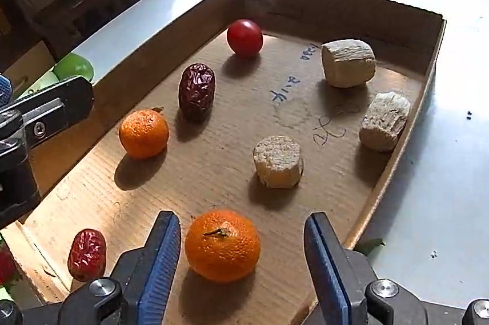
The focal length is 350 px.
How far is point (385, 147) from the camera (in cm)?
19.1
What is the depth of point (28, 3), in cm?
161.2
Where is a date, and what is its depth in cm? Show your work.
Pixel: (199, 81)
Edges: (197, 63), (197, 122)
Size in the image = 122 - 63 = 59 px
Real size ≈ 4.3 cm
Depth = focal length · real size / size in the image = 350 · 4.3 / 59 = 25.5 cm
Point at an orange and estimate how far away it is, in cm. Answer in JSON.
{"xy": [221, 240], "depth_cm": 15.4}
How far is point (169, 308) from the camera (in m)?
0.164
